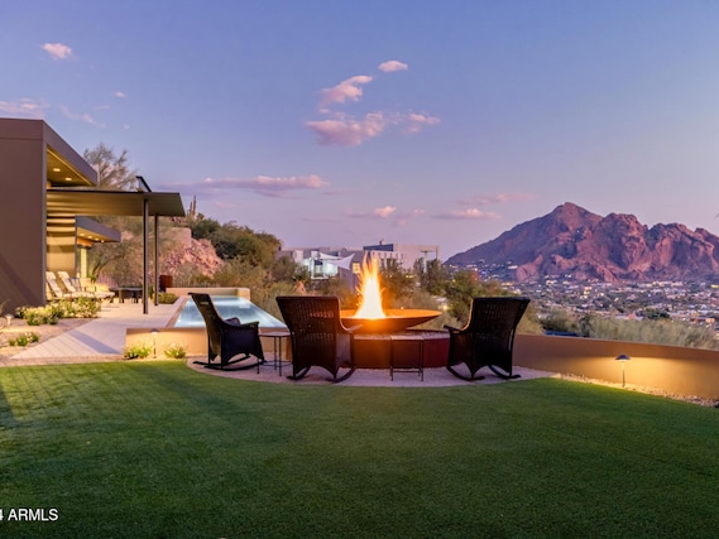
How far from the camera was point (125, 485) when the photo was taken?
300 cm

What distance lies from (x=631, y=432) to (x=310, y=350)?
329cm

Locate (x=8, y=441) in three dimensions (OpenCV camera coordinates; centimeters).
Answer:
(-221, 108, 380)

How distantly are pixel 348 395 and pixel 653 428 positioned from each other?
2540 millimetres

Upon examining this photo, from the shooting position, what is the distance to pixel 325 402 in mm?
5160

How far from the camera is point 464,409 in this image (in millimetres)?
4884

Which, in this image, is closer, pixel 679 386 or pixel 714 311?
pixel 679 386

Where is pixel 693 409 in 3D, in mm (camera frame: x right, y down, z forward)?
(2857, 1201, 5043)

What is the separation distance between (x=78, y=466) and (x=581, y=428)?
326cm

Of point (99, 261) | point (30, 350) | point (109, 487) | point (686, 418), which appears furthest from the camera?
point (99, 261)

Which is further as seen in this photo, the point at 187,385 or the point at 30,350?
the point at 30,350

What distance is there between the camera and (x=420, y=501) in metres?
2.80

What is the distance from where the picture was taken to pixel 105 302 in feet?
65.5

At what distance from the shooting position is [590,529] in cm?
249

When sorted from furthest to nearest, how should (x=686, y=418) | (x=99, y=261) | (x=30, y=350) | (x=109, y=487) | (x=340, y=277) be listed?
(x=99, y=261) > (x=340, y=277) > (x=30, y=350) > (x=686, y=418) > (x=109, y=487)

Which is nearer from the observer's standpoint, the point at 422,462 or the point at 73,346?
the point at 422,462

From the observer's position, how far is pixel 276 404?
5.04 metres

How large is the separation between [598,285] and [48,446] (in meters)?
13.6

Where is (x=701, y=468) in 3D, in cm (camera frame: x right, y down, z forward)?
(194, 113, 333)

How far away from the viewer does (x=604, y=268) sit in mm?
16941

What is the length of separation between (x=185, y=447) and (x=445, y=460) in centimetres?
159

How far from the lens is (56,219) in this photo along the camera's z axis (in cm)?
2099

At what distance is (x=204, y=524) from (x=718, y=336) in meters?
8.74
